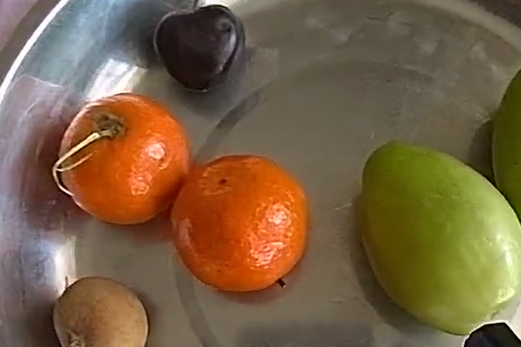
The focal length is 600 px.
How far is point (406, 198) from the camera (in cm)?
14.4
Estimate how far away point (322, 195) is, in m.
0.18
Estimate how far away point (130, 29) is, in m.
0.19
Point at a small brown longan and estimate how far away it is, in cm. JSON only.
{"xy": [97, 317], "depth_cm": 15.2}
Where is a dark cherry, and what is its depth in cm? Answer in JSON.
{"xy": [199, 46], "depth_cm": 18.2}
